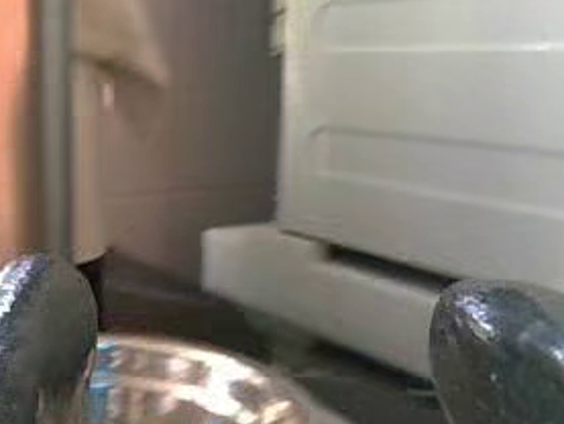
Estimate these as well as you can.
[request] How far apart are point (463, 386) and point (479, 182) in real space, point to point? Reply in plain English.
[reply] Around 39.8 cm, point to point.
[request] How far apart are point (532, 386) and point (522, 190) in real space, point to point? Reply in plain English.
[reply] Around 39.6 cm, point to point.
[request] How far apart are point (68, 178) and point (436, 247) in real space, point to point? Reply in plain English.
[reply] Around 22.4 cm, point to point.
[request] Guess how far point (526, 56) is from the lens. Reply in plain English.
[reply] The depth is 45.5 cm.
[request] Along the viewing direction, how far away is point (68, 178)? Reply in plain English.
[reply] 42.6 cm.
